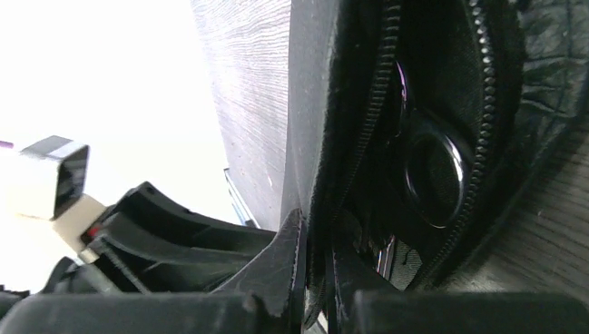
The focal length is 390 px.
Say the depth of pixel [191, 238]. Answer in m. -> 0.298 meters
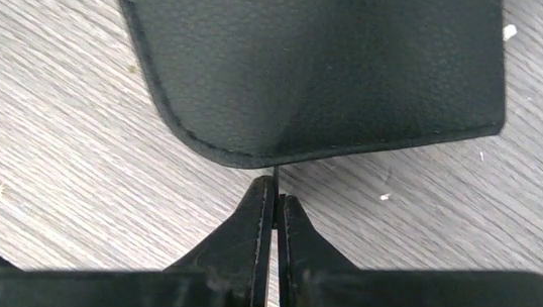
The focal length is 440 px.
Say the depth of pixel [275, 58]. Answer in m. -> 0.120 meters
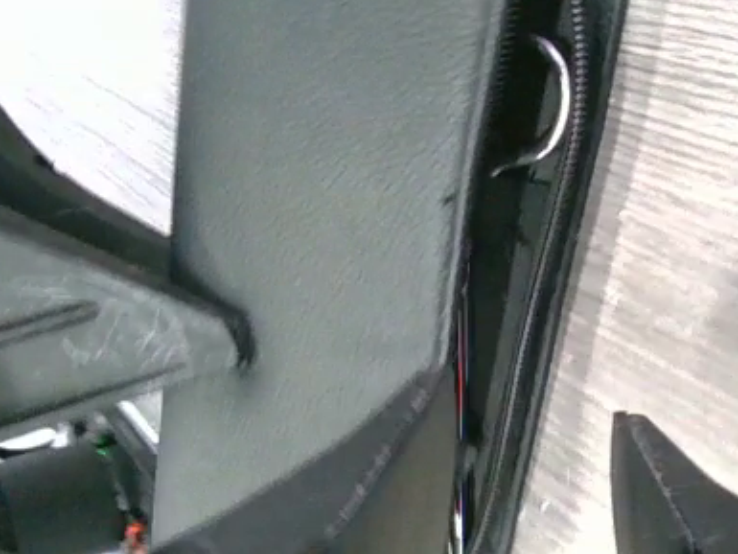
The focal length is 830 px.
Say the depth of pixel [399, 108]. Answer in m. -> 0.181 meters
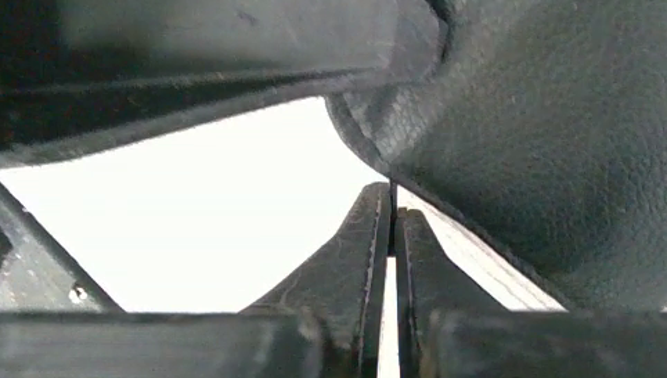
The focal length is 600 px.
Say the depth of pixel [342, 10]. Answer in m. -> 0.097 meters
